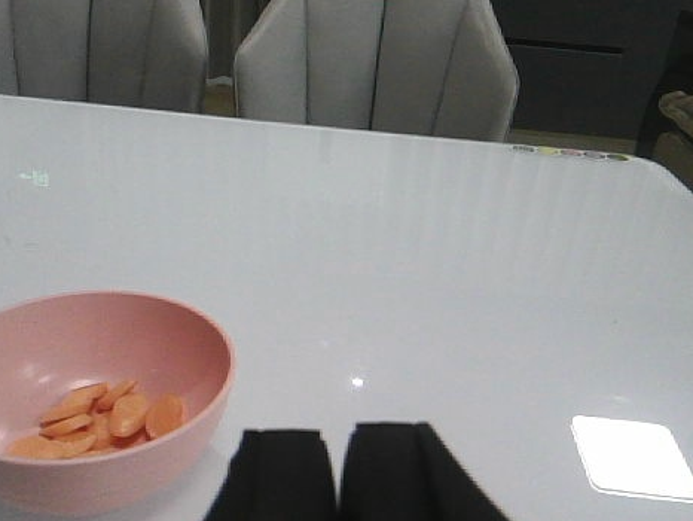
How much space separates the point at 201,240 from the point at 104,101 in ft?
2.951

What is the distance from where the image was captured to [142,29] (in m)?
1.321

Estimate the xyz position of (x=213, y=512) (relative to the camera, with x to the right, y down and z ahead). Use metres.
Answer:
(-0.017, 0.033, 0.095)

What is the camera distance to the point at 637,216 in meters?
0.736

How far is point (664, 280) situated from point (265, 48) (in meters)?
0.830

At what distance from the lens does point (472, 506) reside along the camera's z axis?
0.092 m

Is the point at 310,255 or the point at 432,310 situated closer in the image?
the point at 432,310

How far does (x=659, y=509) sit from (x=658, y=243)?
363mm

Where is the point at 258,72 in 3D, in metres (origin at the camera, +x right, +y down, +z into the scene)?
(-0.149, -0.316, 1.237)

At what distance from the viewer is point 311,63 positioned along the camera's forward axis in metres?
1.303

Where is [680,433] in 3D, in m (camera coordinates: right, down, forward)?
(0.191, 0.100, 0.429)

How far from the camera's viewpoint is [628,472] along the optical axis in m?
0.392

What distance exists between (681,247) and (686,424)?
0.935 feet

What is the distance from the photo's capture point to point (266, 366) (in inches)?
17.47

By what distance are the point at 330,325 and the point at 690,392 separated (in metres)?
0.231

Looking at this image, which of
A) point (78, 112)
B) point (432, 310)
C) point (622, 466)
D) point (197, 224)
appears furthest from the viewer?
point (78, 112)

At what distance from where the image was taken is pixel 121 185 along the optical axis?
68.0 centimetres

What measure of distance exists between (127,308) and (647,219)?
1.763 feet

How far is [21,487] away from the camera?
10.92 inches

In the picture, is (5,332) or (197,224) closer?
(5,332)

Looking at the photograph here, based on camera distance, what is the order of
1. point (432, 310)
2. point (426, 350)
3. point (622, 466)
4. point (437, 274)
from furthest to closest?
point (437, 274) → point (432, 310) → point (426, 350) → point (622, 466)

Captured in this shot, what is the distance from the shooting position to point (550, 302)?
0.556 m

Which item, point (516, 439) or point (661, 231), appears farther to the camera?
point (661, 231)
